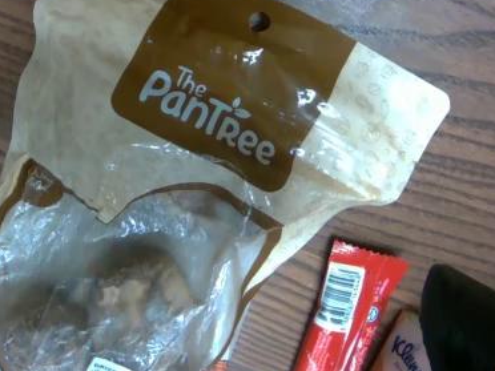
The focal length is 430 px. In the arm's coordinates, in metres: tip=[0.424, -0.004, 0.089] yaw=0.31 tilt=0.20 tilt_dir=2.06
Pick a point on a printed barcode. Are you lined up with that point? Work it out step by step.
Printed barcode: pixel (343, 281)
Where the gripper would land: (194, 180)
Offset right in the picture: about 0.066 m
Offset up in the picture: about -0.053 m
Picture right, in the arm's axes = (cos(yaw), sin(yaw)) = (cos(0.31), sin(0.31)) = (0.952, 0.305)
Picture up, in the arm's axes = (-sin(yaw), cos(yaw)) = (-0.305, 0.952)
Move = offset right * picture right + offset up * picture up = 0.066 * (0.952, 0.305) + (-0.053) * (-0.305, 0.952) = (0.079, -0.030) m
Target = tip + move = (0.424, -0.004) + (0.079, -0.030) = (0.503, -0.034) m
Length of the move = sqrt(0.079^2 + (-0.030)^2) = 0.085 m
Lined up (within 0.02 m)? 0.085 >= 0.02, so no
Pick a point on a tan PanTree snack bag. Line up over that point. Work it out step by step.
Tan PanTree snack bag: pixel (217, 123)
Where the gripper would land: (194, 180)
Offset right in the picture: about 0.008 m
Offset up in the picture: about 0.022 m
Picture right, in the arm's axes = (cos(yaw), sin(yaw)) = (cos(0.31), sin(0.31)) = (0.952, 0.305)
Picture up, in the arm's axes = (-sin(yaw), cos(yaw)) = (-0.305, 0.952)
Move = offset right * picture right + offset up * picture up = 0.008 * (0.952, 0.305) + 0.022 * (-0.305, 0.952) = (0.001, 0.023) m
Target = tip + move = (0.424, -0.004) + (0.001, 0.023) = (0.425, 0.019) m
Length of the move = sqrt(0.001^2 + 0.023^2) = 0.023 m
Lined up before moving (within 0.02 m)? 0.023 >= 0.02, so no
